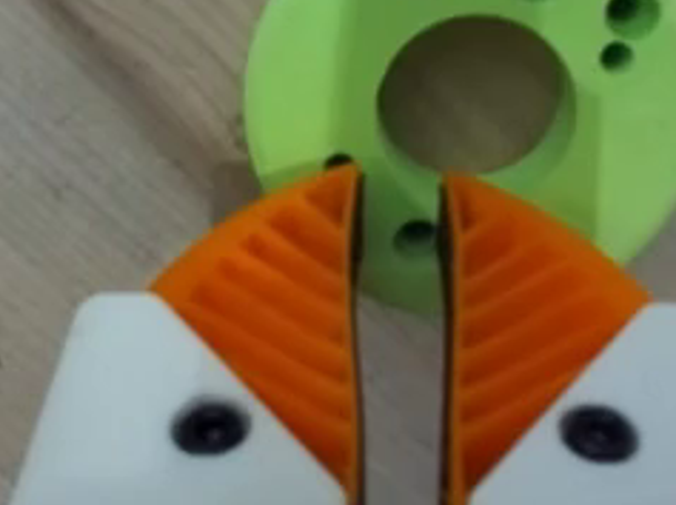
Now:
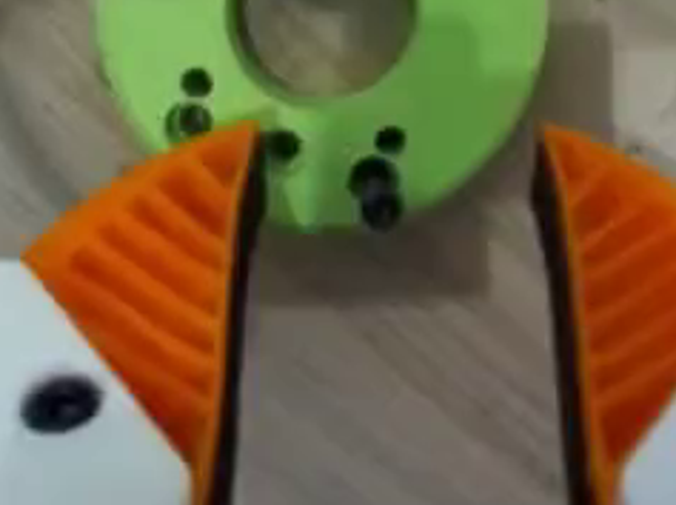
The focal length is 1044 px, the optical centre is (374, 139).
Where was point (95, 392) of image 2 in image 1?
on the gripper
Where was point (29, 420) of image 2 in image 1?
on the gripper
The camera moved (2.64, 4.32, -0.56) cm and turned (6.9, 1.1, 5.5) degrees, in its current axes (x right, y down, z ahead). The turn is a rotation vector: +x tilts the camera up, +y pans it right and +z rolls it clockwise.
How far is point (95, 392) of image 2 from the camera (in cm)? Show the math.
In image 1: it moves with the camera, so can't triangulate
Depth by eye ≈ 11.8 cm
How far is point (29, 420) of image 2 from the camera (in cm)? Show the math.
In image 1: it moves with the camera, so can't triangulate
Depth by eye ≈ 11.5 cm
